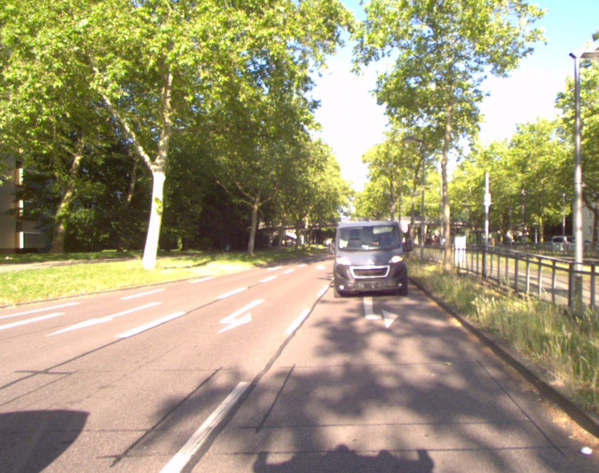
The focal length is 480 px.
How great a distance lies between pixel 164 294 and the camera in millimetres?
17358

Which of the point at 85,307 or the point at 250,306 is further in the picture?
the point at 85,307

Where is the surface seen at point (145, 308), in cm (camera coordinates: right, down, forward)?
(-414, 199, 1368)

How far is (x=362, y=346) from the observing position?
25.2 feet

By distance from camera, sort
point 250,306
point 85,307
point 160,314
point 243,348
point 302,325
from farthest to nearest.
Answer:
1. point 85,307
2. point 250,306
3. point 160,314
4. point 302,325
5. point 243,348

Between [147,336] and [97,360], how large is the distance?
1.74 metres

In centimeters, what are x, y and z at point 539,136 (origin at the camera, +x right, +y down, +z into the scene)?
(2091, -872, 4016)

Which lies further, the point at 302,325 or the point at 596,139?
the point at 596,139

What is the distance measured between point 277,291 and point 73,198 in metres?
22.0

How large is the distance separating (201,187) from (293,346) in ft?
134

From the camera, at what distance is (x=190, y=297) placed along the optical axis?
16008mm

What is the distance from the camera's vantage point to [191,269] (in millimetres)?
26923

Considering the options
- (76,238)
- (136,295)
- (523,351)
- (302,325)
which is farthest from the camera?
(76,238)

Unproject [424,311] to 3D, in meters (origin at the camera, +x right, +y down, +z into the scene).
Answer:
(2.92, 1.73, 10.95)

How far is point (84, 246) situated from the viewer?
1490 inches

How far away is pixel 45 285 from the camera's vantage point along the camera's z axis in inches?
676

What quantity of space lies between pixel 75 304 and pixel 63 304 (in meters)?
0.58

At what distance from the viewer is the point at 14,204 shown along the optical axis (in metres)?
44.5

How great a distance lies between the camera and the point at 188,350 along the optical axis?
8.17 m

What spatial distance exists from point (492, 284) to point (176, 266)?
19554 millimetres

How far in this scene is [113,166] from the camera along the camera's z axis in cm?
3931

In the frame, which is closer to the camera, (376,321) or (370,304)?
(376,321)

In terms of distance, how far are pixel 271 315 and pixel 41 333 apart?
4.68m
